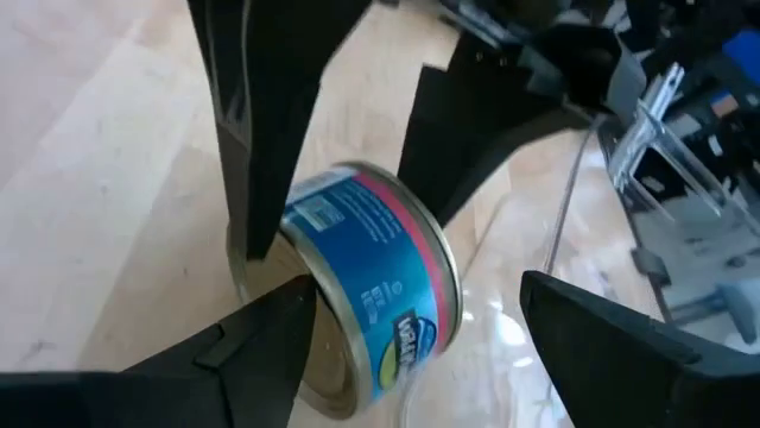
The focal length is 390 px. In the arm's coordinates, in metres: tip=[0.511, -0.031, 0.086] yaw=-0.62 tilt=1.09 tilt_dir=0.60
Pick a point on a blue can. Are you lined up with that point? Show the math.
Blue can: pixel (362, 232)
Spot straight below the gripper: (414, 288)
Gap right in the picture ≈ -0.019 m
Gap up in the picture ≈ 0.012 m
Picture right, in the arm's axes = (cos(yaw), sin(yaw)) = (cos(-0.62), sin(-0.62)) = (0.814, -0.581)
Picture up, in the arm's axes = (-sin(yaw), cos(yaw)) = (0.581, 0.814)
Move = gap right * picture right + gap up * picture up = -0.019 * (0.814, -0.581) + 0.012 * (0.581, 0.814) = (-0.008, 0.021) m
New position = tip + move = (0.511, -0.031) + (-0.008, 0.021) = (0.503, -0.010) m
Length of the move = sqrt((-0.008)^2 + 0.021^2) = 0.022 m
Lined up (within 0.02 m)? 0.022 >= 0.02, so no
